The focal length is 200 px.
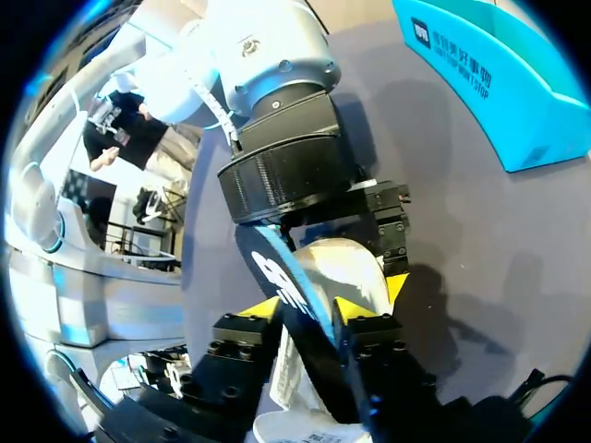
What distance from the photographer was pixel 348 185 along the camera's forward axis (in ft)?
0.289

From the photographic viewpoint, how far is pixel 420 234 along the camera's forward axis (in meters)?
0.186

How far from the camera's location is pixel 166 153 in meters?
1.062

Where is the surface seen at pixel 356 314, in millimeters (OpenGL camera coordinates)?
(25, -46, -93)

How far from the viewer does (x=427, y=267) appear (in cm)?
17.5

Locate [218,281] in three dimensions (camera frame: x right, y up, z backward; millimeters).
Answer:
(-165, -99, -320)

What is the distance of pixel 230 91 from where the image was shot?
0.106 m

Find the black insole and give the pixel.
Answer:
(296,292)

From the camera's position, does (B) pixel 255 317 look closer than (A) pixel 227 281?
Yes

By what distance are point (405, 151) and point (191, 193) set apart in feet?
1.640

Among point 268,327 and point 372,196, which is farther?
point 372,196

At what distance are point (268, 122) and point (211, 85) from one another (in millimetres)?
109

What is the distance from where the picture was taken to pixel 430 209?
0.185 metres

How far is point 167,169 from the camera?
1082 millimetres

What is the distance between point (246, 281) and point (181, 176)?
1238 millimetres

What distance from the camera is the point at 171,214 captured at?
204.7 cm

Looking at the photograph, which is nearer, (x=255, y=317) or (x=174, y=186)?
(x=255, y=317)

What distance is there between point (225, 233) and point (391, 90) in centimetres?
38.3
